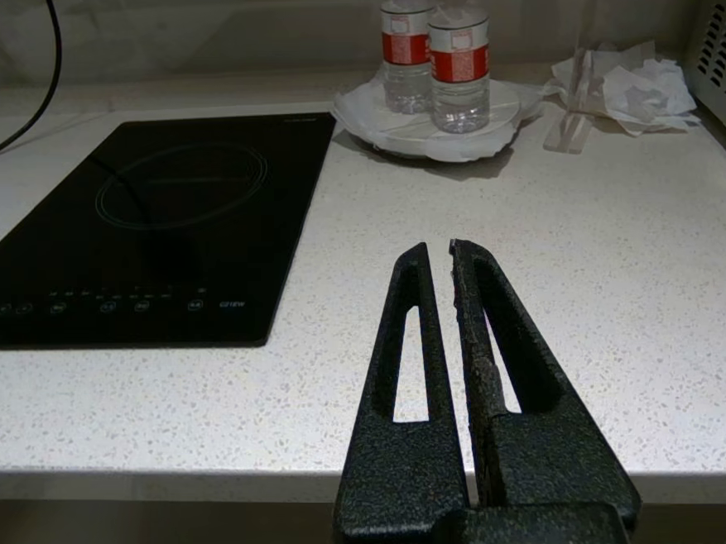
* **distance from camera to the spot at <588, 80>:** 632 millimetres.
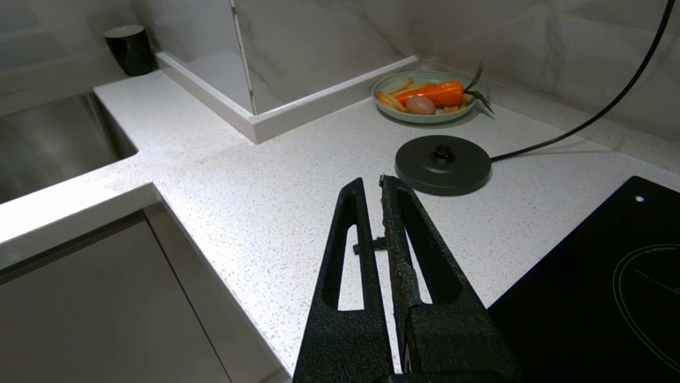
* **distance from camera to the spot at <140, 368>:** 805 millimetres.
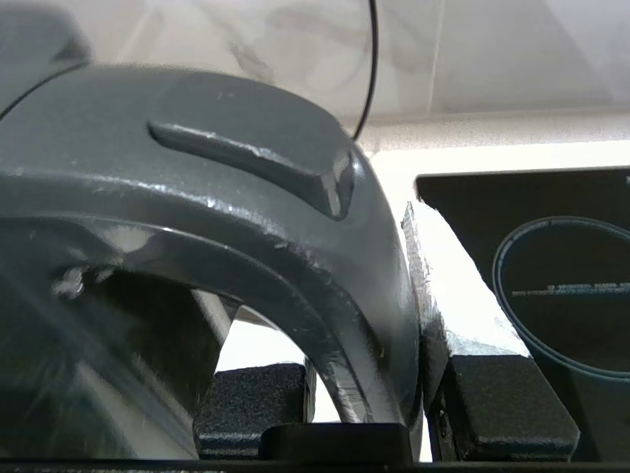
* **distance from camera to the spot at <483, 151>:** 588 millimetres.
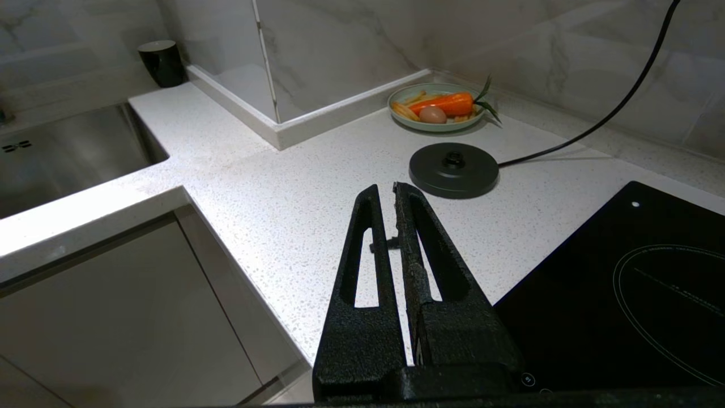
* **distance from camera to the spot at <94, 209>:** 569 millimetres.
